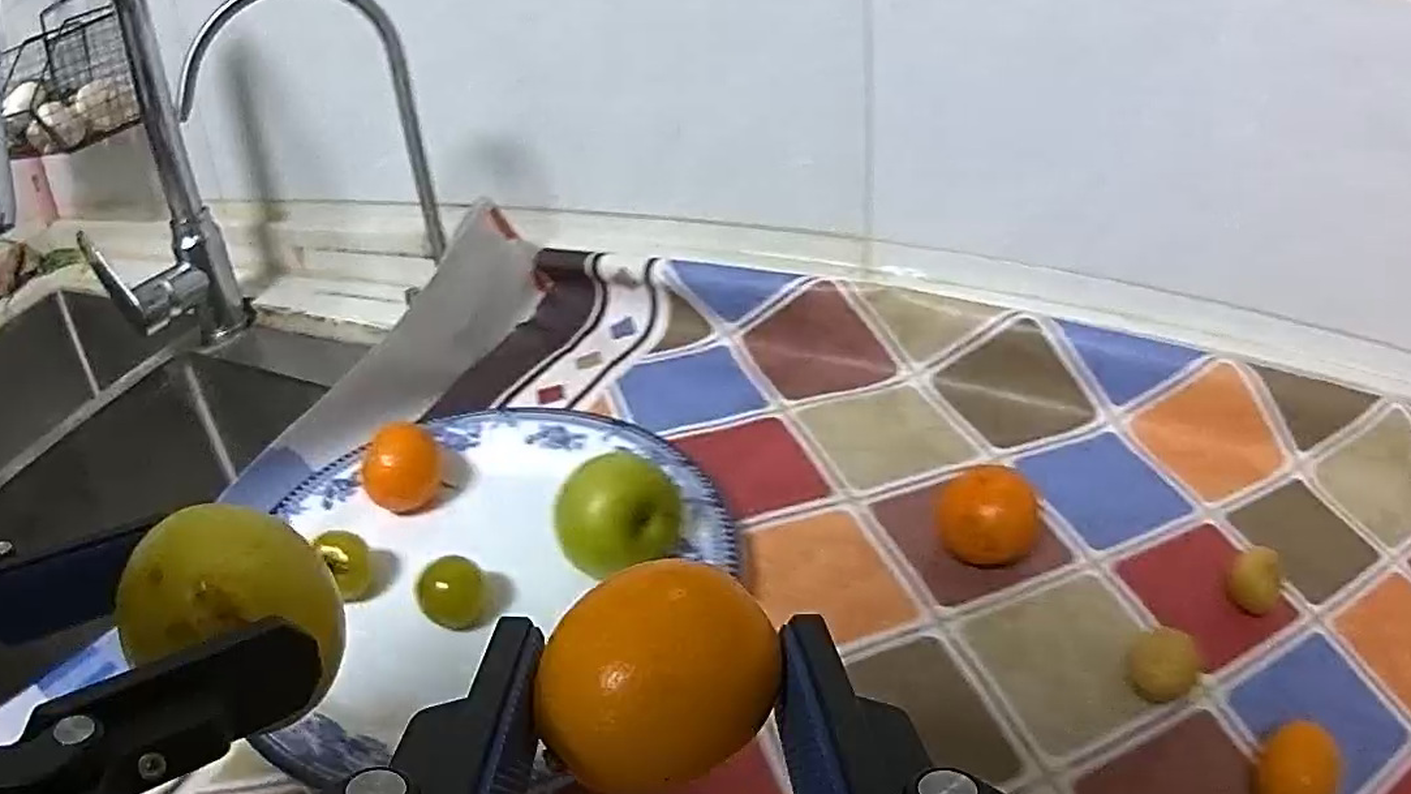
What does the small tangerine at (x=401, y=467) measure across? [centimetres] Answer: approximately 4.0 centimeters
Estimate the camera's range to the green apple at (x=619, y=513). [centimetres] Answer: approximately 29.0 centimeters
